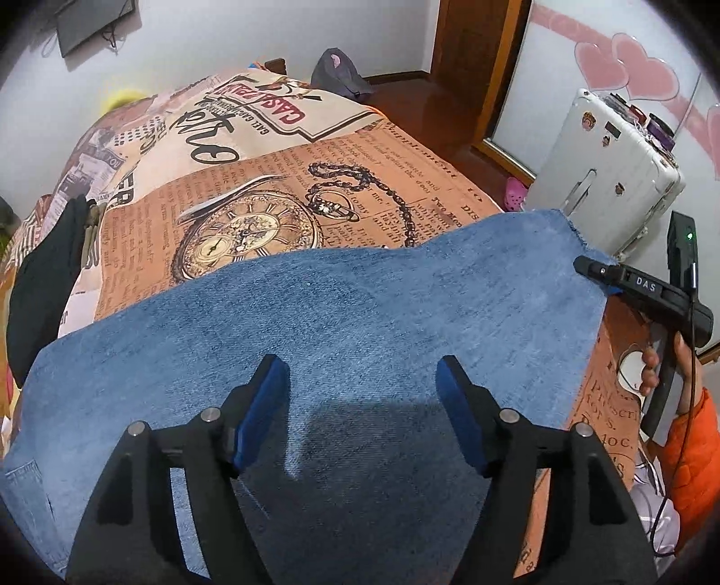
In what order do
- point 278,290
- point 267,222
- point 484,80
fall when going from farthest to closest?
point 484,80
point 267,222
point 278,290

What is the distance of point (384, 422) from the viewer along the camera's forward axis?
0.382 feet

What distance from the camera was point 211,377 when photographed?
108mm

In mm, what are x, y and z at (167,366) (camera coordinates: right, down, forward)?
(-95, 37, 107)

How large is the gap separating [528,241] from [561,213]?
114mm

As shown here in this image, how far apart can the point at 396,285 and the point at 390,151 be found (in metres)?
0.232

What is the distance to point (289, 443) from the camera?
4.12 inches

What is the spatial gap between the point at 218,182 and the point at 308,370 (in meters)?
0.250

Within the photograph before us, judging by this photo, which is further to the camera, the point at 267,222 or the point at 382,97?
the point at 382,97

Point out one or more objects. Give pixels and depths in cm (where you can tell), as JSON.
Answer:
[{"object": "white suitcase", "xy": [603, 171]}, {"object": "printed bedspread", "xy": [252, 180], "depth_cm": 26.9}, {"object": "black garment", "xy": [45, 279]}]

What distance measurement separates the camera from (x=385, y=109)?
138.3 centimetres

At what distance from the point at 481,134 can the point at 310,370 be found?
1.377 meters

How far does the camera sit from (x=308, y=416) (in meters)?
0.112

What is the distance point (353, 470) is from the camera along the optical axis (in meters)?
0.102

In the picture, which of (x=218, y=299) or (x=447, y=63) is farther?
(x=447, y=63)

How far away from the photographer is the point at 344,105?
1.211 ft

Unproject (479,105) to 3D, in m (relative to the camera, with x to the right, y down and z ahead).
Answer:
(0.812, -1.272, 1.462)

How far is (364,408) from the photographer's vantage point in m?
0.118
